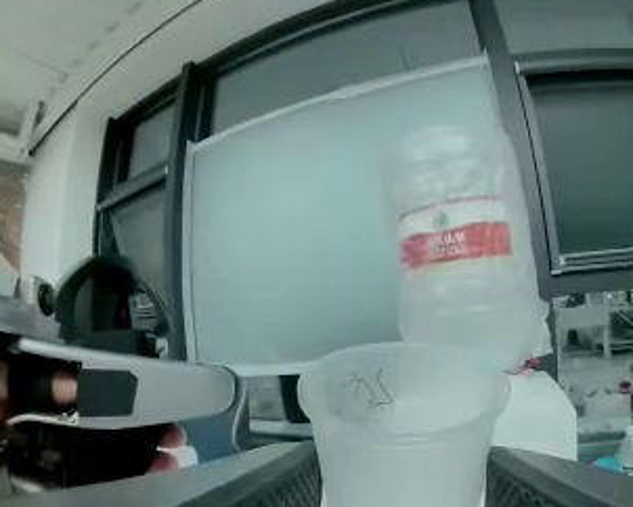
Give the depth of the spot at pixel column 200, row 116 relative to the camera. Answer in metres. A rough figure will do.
~1.98 metres

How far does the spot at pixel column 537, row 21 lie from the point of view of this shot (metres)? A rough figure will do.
~1.09 metres

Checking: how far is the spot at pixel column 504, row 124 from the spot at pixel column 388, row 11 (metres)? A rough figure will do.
~1.01 metres

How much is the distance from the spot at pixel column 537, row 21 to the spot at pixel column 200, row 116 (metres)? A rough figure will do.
~1.92 metres

